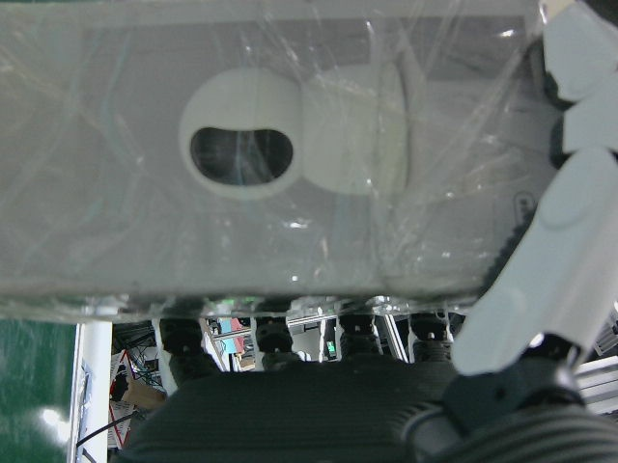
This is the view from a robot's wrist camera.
### i need the depth for the box @ (290,155)
(Unit: inches) Number only.
4.2

### Tell me the depth offset from the point at (572,205) to the point at (372,343). (Unit: inches) Number only.
4.3

### Which is closest to the camera between the point at (170,368) and the point at (359,292)?
point at (359,292)

### From where this photo was taken, how far away is the point at (496,321) (inches)? Number only.
3.5

### Would the point at (359,92) be more than 9.5 inches from the camera in this shot? Return a boolean.
false

### I'm wondering how far the point at (572,205) is from the box @ (290,155). (Unit: inches) Number only.
2.4

### Estimate the camera's range to the point at (404,183). (Unit: inches) Number only.
4.1

